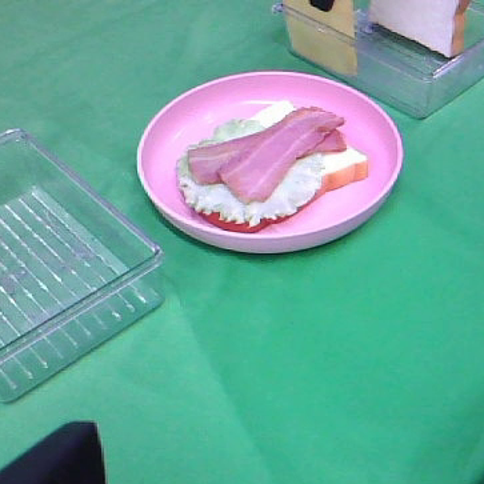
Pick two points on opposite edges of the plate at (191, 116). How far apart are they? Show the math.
Physical size ≈ 20.7 cm
Edge pixels: (138, 162), (402, 162)
Size in the image = 402 - 138 = 264 px
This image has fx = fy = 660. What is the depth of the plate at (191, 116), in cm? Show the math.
Depth = focal length * physical size / size in the image = 660 * 20.7 / 264 = 51.8 cm
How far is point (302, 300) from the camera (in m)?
0.463
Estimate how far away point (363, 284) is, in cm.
47.3
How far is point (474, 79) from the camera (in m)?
0.628
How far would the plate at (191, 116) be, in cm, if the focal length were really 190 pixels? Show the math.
Depth = focal length * physical size / size in the image = 190 * 20.7 / 264 = 14.9 cm
